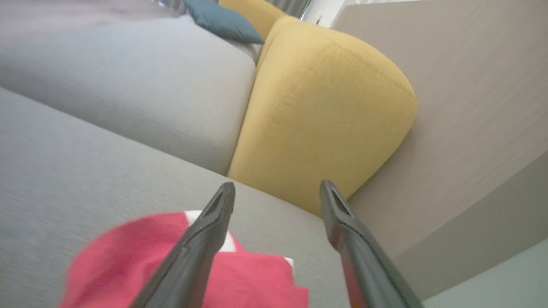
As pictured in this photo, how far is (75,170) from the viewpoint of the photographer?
10.35 inches

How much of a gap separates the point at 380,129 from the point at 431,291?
0.368 m

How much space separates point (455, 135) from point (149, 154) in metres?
0.559

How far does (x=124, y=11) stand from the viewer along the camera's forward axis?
2008 mm

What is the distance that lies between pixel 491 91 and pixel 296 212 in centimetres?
41.7

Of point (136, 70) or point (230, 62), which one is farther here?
point (230, 62)

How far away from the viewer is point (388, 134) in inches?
17.10

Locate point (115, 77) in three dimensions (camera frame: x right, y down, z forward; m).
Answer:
(-0.378, -0.223, 0.490)

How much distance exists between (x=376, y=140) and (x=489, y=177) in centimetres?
18.8

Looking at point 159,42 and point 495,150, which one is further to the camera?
point 159,42

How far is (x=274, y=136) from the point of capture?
1.439 ft

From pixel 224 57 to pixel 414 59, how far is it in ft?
2.907

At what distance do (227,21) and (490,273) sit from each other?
1.774m

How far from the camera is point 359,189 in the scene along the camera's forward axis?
0.564 m

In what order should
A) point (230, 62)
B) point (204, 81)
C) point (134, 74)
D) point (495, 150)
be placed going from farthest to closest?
point (230, 62)
point (204, 81)
point (134, 74)
point (495, 150)

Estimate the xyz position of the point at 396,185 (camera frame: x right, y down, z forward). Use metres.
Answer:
(0.272, 0.033, 0.467)

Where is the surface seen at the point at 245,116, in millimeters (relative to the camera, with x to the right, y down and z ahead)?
(-96, -183, 702)

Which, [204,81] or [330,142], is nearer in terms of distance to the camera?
[330,142]

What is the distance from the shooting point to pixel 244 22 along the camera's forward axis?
60.38 inches

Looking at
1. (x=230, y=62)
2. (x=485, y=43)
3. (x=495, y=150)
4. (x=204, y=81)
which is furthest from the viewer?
(x=230, y=62)

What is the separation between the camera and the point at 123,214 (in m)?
0.250

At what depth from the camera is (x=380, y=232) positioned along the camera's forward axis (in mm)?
460

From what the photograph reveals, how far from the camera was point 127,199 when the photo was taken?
0.268m
